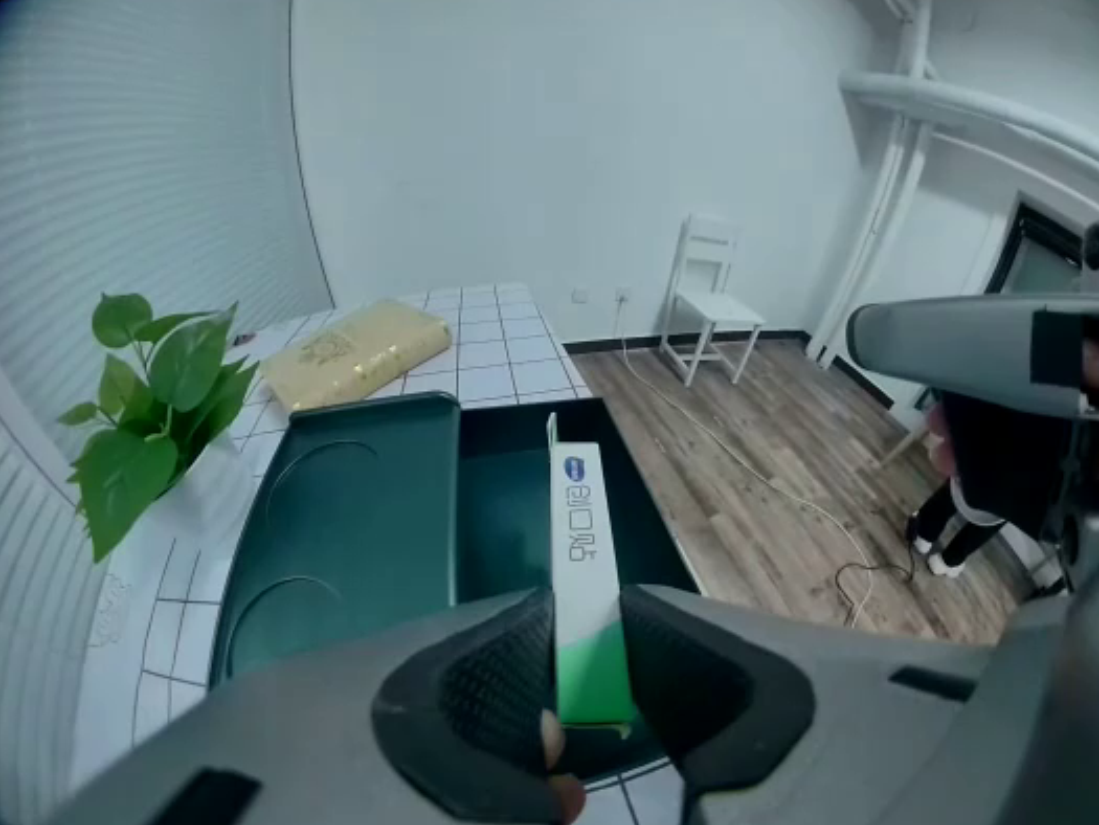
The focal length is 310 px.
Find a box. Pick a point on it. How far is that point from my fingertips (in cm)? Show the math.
Where the fingertips would meet: pixel (604, 581), depth ≈ 11.0 cm
Box: pixel (585, 576), depth ≈ 10.2 cm
Forward = object depth − fingertip depth = 10.2 − 11.0 = -0.8 cm
Right of the fingertips ≈ -0.7 cm
Down from the fingertips ≈ -0.6 cm
Total distance = √(forward² + right² + down²) = √((-0.8)² + (-0.7)² + (-0.6)²) = 1.2 cm
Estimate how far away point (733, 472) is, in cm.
140.5
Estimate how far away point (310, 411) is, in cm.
20.1
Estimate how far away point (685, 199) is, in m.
1.48
